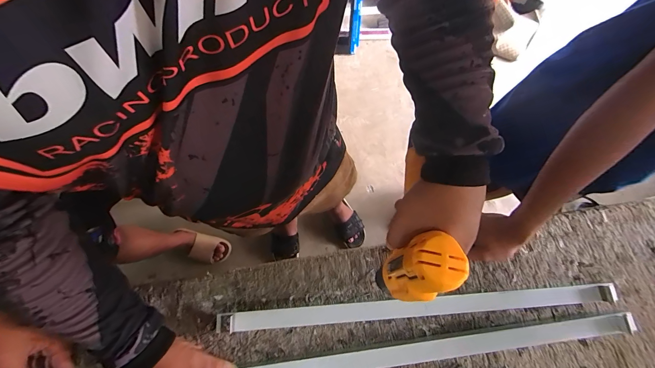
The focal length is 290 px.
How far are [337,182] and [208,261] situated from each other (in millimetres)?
805

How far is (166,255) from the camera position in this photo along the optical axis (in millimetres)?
1102

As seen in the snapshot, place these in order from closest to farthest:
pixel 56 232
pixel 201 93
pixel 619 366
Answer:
pixel 201 93 < pixel 56 232 < pixel 619 366

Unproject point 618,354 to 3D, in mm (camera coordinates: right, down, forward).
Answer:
(432, 254, 428)

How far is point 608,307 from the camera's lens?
0.436m

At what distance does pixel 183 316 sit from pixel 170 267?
761 mm

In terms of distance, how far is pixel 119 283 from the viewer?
13.82 inches

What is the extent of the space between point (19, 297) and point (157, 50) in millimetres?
280

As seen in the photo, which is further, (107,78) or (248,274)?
(248,274)

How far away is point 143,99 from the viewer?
18.5cm

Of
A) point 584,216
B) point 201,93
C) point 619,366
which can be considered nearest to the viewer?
point 201,93

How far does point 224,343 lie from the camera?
1.392ft

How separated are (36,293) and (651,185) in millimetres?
1990

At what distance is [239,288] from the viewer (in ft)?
1.459

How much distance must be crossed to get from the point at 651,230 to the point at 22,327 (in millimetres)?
895

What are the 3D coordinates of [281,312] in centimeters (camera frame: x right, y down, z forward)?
(-6.9, 19.4, 43.2)

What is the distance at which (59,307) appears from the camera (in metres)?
0.291

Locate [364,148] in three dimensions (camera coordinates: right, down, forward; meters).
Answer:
(0.189, -0.179, 1.460)

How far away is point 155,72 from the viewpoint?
0.181 metres

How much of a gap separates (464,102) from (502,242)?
29.1 cm

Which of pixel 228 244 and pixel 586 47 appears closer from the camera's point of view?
pixel 586 47

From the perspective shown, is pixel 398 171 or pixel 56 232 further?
pixel 398 171

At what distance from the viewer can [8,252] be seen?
256 millimetres
